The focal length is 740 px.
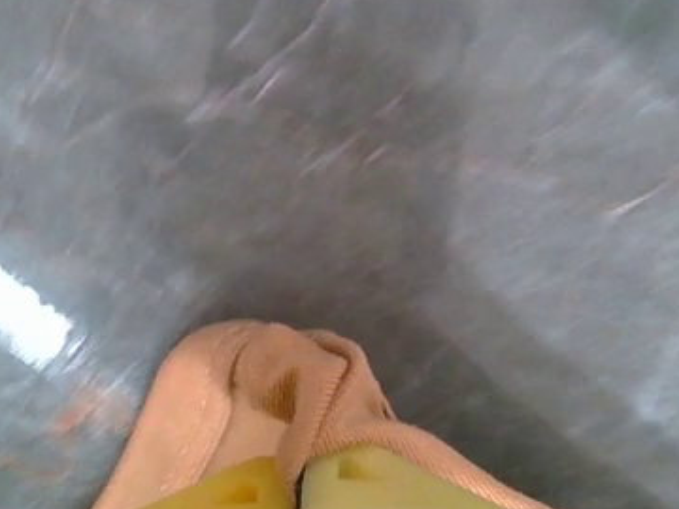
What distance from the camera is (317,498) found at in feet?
0.254

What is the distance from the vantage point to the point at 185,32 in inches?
3.91

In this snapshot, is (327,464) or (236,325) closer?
(327,464)

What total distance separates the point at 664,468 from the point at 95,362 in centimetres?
9.7

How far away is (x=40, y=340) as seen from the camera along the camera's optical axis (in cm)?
11.5

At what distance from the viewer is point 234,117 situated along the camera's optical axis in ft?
0.342

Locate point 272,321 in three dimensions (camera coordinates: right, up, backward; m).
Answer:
(-0.011, -0.010, -0.116)

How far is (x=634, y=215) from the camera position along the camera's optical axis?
0.373 feet

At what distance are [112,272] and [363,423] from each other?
44 mm

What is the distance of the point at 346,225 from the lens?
0.111 meters

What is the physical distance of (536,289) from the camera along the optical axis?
0.117 meters

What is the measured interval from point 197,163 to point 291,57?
20mm

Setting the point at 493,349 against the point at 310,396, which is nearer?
the point at 310,396

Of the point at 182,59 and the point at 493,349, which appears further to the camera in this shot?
the point at 493,349

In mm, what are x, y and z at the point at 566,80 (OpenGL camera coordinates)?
(32, 25, -105)

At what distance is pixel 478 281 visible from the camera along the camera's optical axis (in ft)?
0.381

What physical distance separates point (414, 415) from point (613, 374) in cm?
3.3
